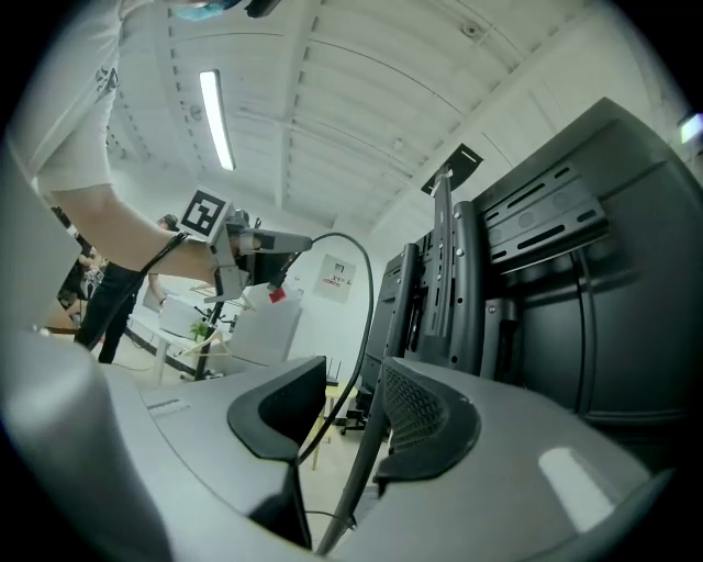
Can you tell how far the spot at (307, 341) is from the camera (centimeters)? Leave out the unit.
189
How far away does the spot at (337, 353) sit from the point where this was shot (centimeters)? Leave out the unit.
198
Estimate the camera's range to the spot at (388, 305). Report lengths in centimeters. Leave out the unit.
79
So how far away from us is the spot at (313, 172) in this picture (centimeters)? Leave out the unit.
190
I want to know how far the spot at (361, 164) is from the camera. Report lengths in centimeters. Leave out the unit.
165
